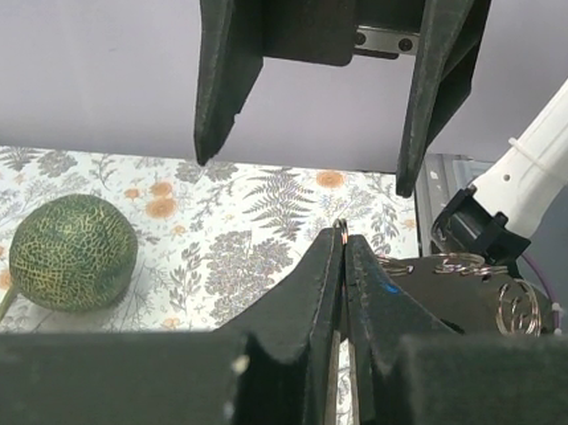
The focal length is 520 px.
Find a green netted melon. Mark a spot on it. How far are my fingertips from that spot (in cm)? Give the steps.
Where the fingertips would meet: pixel (343, 242), depth ≈ 14.9 cm
Green netted melon: pixel (74, 246), depth ≈ 49.0 cm
Ahead = object depth - fingertip depth = 49.0 - 14.9 = 34.1 cm
Right of the fingertips ≈ -25.9 cm
Down from the fingertips ≈ 4.6 cm
Distance = √(ahead² + right² + down²) = √(34.1² + (-25.9)² + 4.6²) = 43.1 cm
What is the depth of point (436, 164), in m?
0.81
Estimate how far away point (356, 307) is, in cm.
9.0
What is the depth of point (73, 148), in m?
0.83
